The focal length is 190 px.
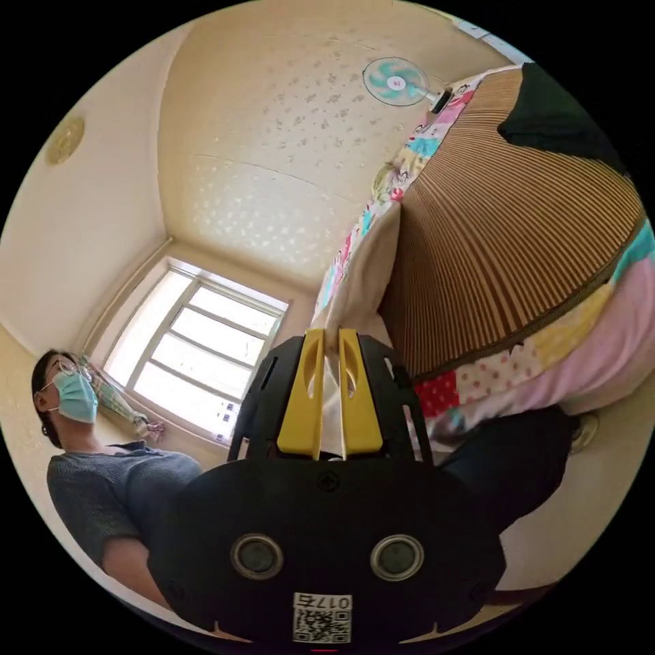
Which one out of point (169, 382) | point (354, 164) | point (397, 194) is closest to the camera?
point (397, 194)

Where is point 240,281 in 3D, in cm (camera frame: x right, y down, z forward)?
(-118.4, -71.8, 238.6)

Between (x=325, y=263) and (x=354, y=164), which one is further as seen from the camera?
(x=325, y=263)

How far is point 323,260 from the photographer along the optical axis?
7.117ft

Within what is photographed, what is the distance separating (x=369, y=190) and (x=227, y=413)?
270.0cm

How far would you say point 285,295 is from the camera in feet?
8.354

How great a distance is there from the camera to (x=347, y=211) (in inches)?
63.16

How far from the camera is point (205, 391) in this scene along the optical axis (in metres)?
1.920

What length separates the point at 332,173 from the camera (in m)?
1.319

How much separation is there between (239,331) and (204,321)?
0.513 meters

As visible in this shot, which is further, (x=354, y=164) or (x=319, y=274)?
(x=319, y=274)

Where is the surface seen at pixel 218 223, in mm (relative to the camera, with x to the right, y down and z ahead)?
(-1376, -1399, 1943)

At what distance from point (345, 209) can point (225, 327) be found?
2002 mm

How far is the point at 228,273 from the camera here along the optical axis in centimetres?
236.6

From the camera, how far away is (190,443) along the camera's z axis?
1538 mm

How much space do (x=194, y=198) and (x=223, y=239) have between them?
0.698 meters

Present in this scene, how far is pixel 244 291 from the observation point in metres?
2.464
